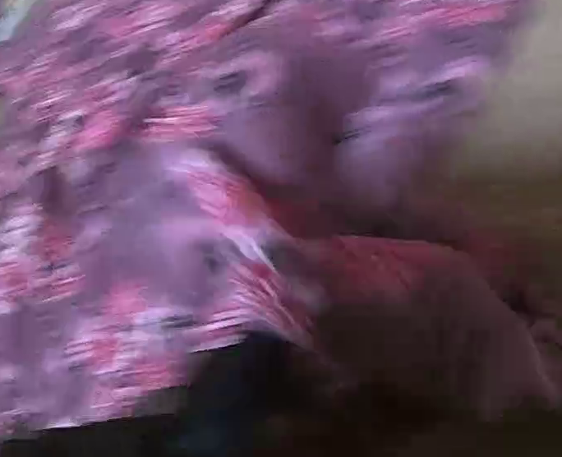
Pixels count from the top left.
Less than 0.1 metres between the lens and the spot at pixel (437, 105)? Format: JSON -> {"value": false}
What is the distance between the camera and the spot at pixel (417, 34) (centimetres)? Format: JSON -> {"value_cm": 18.6}
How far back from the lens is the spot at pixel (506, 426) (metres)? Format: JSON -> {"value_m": 0.106}
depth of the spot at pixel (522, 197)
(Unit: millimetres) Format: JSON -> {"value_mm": 131}
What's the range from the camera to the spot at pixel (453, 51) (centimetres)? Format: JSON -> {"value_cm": 17.3}
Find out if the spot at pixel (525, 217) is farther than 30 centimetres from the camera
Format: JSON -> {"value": false}
